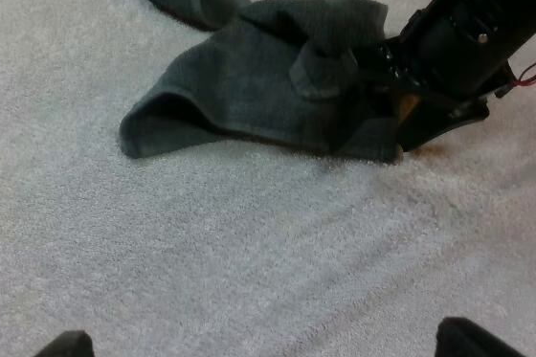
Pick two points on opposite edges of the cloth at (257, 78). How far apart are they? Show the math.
Real size ≈ 11.5 cm
Endpoints: (257, 139), (259, 2)
Size in pixels = √((259 - 257)² + (139 - 2)²) = 137 px
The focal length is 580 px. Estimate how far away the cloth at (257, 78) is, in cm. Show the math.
Distance = focal length · real size / size in pixels = 580 · 11.5 / 137 = 48.7 cm
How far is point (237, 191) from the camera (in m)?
0.447
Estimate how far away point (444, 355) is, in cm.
10.0
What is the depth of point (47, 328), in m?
0.370
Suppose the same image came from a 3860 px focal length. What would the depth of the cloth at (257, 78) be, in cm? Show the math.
Distance = focal length · real size / size in pixels = 3860 · 11.5 / 137 = 324.0 cm
